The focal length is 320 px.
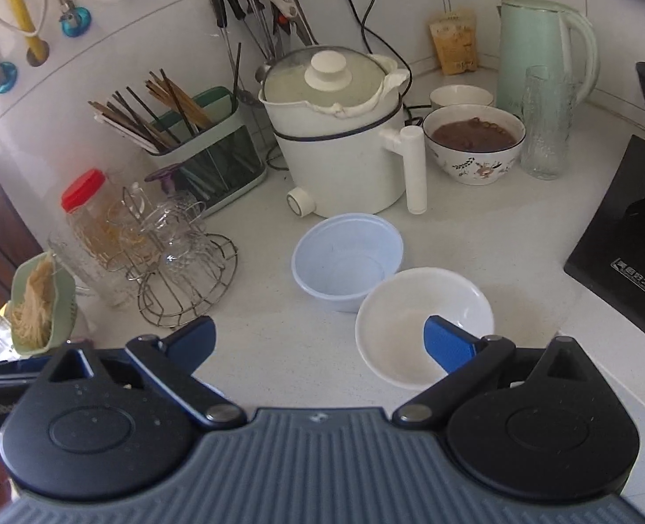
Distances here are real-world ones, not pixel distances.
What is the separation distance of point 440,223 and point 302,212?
6.97 inches

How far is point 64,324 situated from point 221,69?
47.8cm

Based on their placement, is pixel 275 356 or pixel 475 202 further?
pixel 475 202

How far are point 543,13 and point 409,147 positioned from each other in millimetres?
357

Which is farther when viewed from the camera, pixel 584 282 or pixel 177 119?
pixel 177 119

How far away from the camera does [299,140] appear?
34.3 cm

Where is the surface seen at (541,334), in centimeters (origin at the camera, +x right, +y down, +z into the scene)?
(21.2, 7.5, 25.9)

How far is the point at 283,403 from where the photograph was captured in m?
0.288

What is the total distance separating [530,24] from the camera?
1.066 ft

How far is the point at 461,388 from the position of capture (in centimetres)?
6.5

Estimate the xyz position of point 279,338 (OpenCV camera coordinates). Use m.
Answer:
(-0.046, 0.081, 0.337)

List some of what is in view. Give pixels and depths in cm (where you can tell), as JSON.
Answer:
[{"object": "white electric cooking pot", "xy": [337, 145], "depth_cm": 33.4}, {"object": "white ceramic bowl", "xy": [408, 316], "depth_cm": 30.6}, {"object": "pale blue plastic bowl", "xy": [346, 259], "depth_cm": 38.2}, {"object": "ribbed glass", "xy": [546, 123]}, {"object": "mint kettle", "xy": [540, 43], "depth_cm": 33.7}]

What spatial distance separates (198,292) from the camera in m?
0.392

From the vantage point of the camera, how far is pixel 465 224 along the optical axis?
0.373 metres

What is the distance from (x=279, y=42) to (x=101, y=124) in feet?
1.067

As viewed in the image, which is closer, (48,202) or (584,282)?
(584,282)

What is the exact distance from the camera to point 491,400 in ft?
0.187

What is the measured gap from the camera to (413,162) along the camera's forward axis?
324mm
